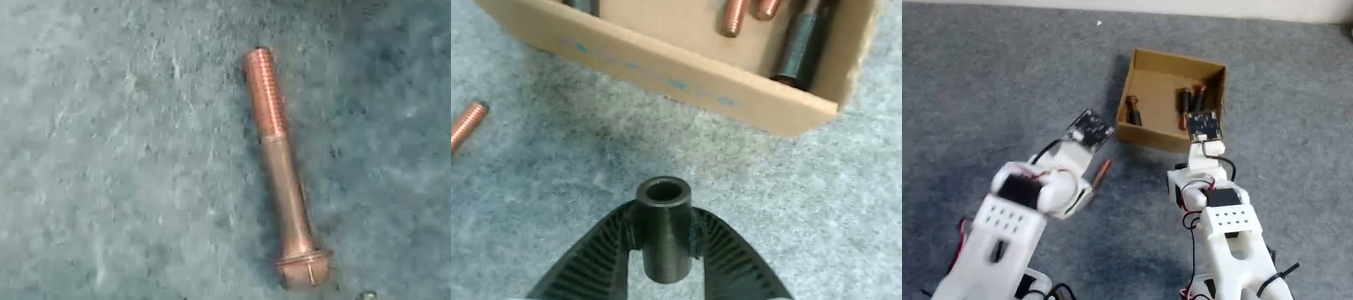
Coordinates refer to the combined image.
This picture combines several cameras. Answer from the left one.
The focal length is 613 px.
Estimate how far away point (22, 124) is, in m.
0.21
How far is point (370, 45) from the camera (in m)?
0.19
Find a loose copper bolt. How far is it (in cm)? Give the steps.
Location: (283, 175)
Edges: (260, 47), (308, 286)
Apparent span = √((308 - 260)² + (286 - 47)²) = 244 px
Actual span ≈ 7.6 cm
Distance = focal length × actual span / apparent span = 613 × 7.6 / 244 = 19.1 cm
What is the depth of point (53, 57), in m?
0.21
